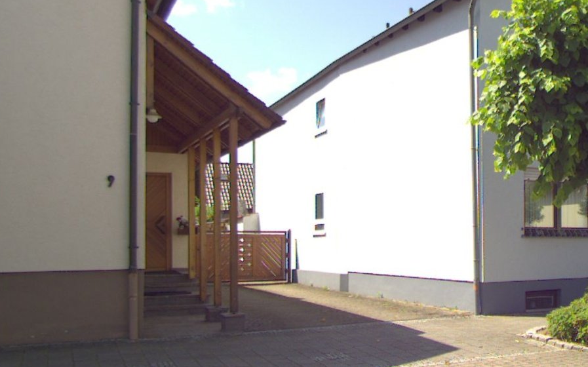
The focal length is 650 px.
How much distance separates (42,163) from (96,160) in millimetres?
658

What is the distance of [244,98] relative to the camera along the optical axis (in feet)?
35.3

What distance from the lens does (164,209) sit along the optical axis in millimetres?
14998

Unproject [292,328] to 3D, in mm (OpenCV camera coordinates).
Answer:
(-1, 2076, 9648)

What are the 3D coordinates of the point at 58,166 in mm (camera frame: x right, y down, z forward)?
(-3157, -197, 9699)

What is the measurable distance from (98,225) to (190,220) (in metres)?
4.24

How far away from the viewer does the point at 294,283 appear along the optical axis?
17.6m

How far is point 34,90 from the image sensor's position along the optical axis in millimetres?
9675

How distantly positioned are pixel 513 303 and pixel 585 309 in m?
3.59

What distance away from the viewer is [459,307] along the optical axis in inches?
462

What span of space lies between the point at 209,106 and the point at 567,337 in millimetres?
7095

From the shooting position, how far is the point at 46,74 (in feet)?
31.9

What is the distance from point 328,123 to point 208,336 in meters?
10.4

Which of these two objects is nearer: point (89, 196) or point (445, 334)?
point (445, 334)

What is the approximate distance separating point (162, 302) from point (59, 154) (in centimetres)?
376

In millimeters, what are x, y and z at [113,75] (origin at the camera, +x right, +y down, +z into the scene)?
(-2510, -1462, 10019)

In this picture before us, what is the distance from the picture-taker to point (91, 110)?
32.5ft

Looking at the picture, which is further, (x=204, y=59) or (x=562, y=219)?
(x=562, y=219)

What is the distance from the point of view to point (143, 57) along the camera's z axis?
10348 mm

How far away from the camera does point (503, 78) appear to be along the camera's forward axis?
8905 mm

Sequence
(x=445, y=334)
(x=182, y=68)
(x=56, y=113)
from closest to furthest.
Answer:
1. (x=445, y=334)
2. (x=56, y=113)
3. (x=182, y=68)

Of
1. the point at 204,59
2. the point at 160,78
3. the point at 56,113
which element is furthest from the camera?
the point at 160,78

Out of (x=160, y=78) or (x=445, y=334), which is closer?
(x=445, y=334)
